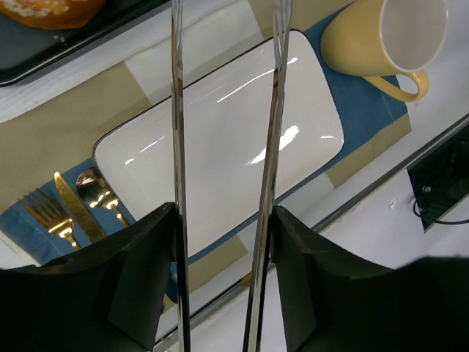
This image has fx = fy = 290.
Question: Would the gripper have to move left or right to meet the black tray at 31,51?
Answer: Confirmed: left.

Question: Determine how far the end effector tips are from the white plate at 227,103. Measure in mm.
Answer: About 175 mm from the white plate at 227,103.

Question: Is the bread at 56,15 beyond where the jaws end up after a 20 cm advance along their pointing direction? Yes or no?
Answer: no

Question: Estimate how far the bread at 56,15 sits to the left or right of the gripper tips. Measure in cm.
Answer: That's 12.1 cm left.

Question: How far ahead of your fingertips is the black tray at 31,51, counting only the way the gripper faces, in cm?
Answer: 15.9 cm.

